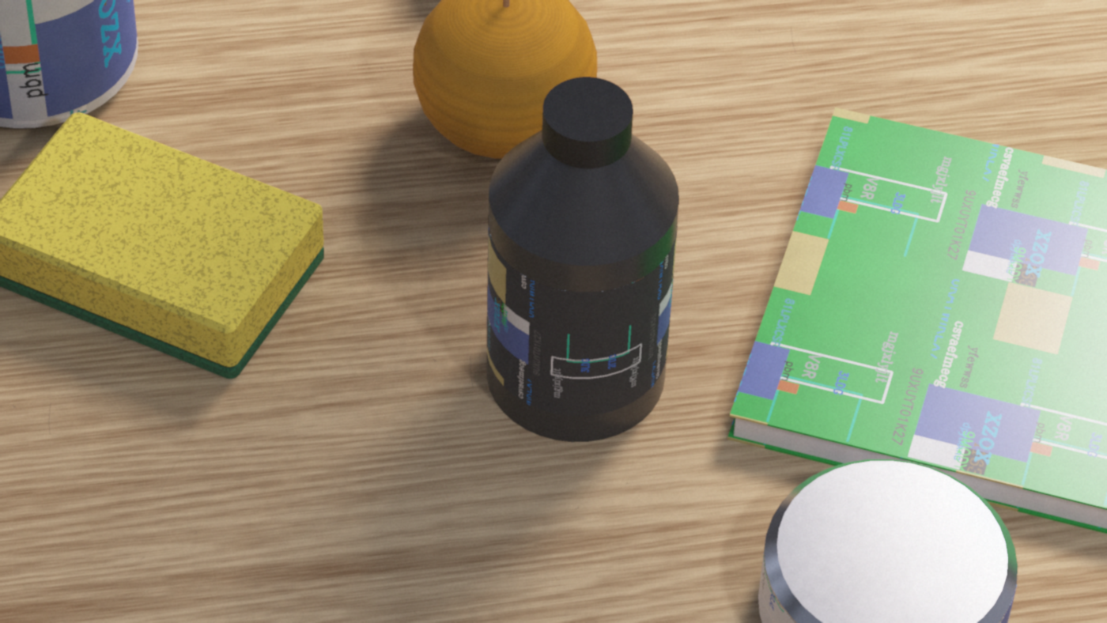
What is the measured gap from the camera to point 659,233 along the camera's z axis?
1082mm

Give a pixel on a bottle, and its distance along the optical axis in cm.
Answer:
(580, 269), 107.5 cm

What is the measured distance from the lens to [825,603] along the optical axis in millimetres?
1059

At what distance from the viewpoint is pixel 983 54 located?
1.28 m

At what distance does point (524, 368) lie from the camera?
1.12 m

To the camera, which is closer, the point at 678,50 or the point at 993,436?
the point at 993,436

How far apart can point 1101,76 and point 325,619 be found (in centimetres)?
39.8

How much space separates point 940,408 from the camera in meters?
1.14

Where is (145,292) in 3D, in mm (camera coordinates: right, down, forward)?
(-146, -7, 1149)

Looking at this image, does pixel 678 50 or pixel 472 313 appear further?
pixel 678 50

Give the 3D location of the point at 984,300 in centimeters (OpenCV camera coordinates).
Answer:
(15.8, -0.4, 117.6)

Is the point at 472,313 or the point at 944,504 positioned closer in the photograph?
the point at 944,504

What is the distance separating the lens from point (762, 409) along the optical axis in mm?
1140

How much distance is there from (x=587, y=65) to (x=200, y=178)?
15.1 cm

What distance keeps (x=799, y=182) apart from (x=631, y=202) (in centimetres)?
17.2

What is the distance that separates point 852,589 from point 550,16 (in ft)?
0.86

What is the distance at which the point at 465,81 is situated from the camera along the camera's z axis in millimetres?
1191

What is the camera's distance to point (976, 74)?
127.2 centimetres
